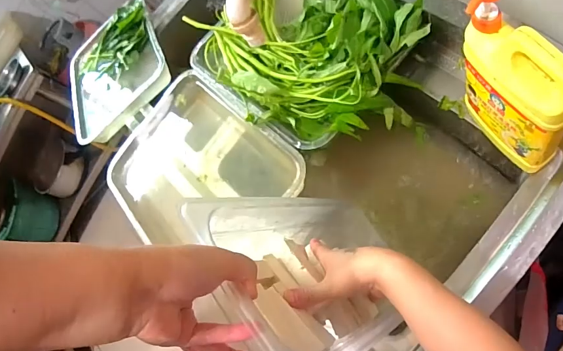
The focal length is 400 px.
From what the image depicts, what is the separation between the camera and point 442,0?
0.493m

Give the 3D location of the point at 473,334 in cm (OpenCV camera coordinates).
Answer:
(15.9, 12.9, 28.7)

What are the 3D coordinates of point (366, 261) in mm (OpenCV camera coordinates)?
(78, 79, 361)

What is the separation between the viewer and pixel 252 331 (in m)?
0.251

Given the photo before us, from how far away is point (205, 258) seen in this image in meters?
0.238

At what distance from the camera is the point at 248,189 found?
2.073 ft

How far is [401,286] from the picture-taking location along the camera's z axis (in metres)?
0.338

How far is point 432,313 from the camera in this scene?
1.039 ft

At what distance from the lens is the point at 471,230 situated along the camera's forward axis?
23.92 inches

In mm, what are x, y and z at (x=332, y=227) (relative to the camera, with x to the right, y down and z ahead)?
(70, 72, 546)

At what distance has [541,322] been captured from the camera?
54.5 cm

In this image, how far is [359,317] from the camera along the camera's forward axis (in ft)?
1.466
